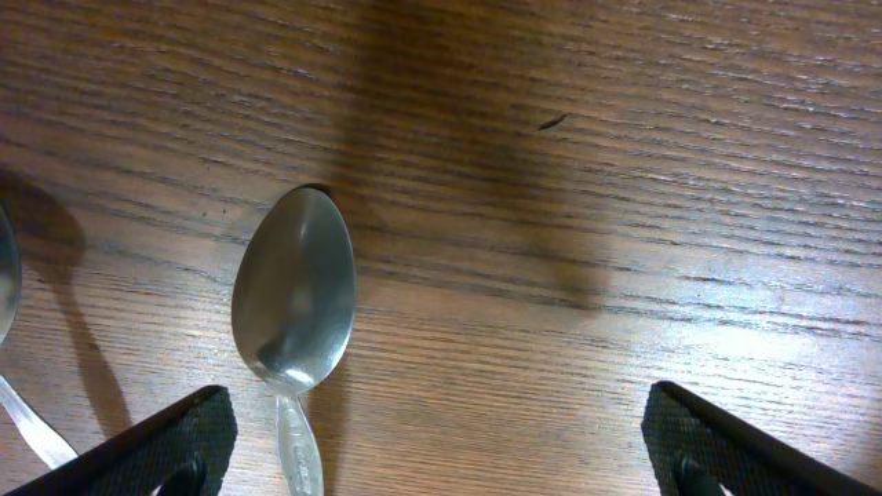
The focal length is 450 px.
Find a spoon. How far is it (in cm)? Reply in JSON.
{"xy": [295, 277], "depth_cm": 9.5}
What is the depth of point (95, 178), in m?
0.095
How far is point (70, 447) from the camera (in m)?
0.135
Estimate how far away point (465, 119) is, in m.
0.086
